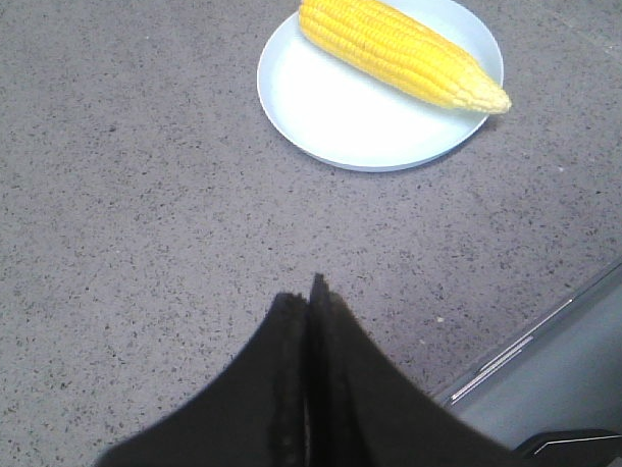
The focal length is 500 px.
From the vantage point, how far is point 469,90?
12.92 inches

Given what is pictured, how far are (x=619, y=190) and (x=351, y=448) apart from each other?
325mm

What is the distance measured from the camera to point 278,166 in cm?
36.1

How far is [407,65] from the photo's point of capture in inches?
13.62

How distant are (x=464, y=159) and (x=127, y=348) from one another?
0.253 metres

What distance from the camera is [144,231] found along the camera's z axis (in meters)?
0.349

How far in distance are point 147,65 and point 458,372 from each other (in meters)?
0.344

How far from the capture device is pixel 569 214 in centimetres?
32.0

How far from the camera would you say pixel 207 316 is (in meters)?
0.316

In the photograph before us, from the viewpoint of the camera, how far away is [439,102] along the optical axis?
13.58 inches

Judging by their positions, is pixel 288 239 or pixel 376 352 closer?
pixel 376 352

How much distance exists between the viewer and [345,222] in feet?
1.098

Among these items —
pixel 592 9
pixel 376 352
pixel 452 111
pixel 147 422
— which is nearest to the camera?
pixel 376 352

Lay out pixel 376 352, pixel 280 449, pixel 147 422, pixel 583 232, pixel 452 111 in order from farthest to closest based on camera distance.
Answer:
1. pixel 452 111
2. pixel 583 232
3. pixel 147 422
4. pixel 376 352
5. pixel 280 449

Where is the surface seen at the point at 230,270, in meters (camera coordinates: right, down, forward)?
(-0.052, 0.024, 0.328)

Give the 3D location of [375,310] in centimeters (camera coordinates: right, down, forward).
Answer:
(3.9, 4.7, 30.5)

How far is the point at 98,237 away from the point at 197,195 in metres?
0.073

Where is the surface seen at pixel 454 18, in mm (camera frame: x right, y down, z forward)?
(115, -172, 397)

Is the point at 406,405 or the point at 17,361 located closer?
the point at 406,405

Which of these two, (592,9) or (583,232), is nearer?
(583,232)

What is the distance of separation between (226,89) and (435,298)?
0.768 ft

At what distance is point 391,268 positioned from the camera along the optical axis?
1.038 ft

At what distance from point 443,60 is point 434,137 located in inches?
2.04
